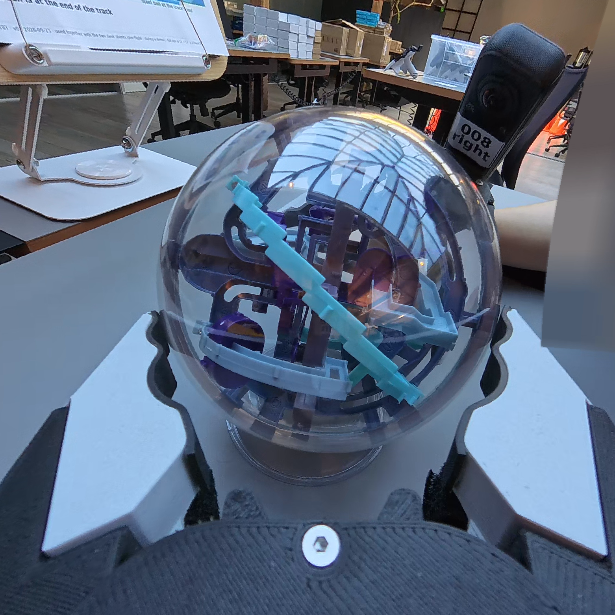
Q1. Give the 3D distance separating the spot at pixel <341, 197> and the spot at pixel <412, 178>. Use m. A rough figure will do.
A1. 0.03

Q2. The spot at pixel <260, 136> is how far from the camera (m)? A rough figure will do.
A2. 0.12

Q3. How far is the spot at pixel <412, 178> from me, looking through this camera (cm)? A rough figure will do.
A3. 12

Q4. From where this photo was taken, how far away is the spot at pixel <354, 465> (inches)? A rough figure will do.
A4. 7

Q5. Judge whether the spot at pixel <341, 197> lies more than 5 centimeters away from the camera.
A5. yes

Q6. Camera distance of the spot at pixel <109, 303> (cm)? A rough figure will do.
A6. 27

